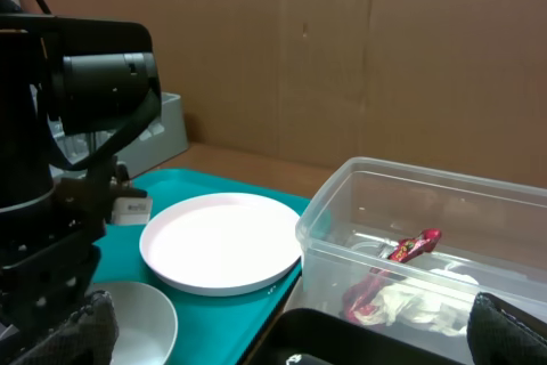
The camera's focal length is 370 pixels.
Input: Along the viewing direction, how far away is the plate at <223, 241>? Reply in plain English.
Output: In this image, the depth of the plate at <223, 241> is roughly 43.0 cm.
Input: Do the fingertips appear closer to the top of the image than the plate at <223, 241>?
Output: No.
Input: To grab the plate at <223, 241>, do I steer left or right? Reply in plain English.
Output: Compared with the jaws, the plate at <223, 241> is off to the left.
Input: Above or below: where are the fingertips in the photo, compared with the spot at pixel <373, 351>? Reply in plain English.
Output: The fingertips appear above the spot at pixel <373, 351> in the photo.
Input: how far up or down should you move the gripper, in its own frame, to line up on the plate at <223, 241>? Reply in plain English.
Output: The TCP, moving up or down in the gripper's own frame to center on the plate at <223, 241>, needs to go 17.5 cm down.
